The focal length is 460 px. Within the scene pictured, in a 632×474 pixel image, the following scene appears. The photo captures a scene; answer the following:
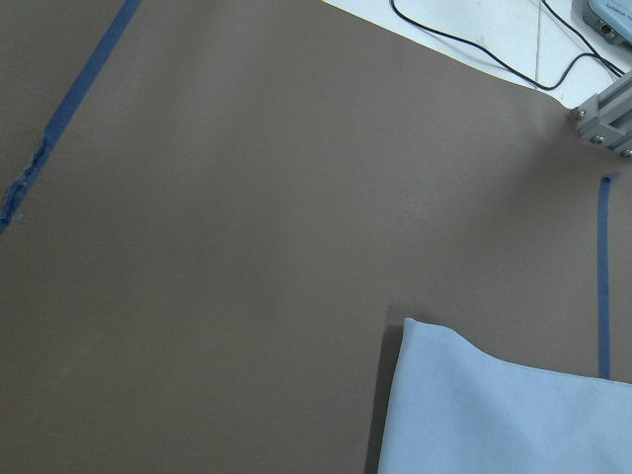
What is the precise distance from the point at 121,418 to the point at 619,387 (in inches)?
12.98

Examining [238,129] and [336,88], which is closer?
[238,129]

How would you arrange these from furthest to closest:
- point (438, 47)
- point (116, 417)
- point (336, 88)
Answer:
point (438, 47)
point (336, 88)
point (116, 417)

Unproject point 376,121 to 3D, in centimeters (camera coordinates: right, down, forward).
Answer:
(4.6, -8.9, 34.8)

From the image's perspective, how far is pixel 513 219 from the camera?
35.3cm

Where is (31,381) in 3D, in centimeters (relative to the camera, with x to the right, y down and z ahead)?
(-14.3, 7.1, 22.9)

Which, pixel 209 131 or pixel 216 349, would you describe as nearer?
pixel 216 349

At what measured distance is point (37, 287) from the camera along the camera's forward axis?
24.4 cm

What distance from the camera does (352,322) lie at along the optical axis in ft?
0.94

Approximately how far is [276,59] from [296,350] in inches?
8.36

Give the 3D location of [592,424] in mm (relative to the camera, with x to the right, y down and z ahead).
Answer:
(188, 126, 311)

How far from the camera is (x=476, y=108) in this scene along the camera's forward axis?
0.38 meters

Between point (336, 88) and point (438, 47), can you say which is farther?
point (438, 47)

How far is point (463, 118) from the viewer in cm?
37.5

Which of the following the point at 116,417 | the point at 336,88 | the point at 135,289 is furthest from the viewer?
the point at 336,88

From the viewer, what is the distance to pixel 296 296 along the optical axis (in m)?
0.28

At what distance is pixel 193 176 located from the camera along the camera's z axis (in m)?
0.29

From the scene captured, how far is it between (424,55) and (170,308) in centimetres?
29.0

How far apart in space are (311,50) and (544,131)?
21.1 cm

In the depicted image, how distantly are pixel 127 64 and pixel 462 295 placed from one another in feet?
0.90

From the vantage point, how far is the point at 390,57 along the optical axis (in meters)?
0.38

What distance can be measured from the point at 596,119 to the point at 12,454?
46.0cm

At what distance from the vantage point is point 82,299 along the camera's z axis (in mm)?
248
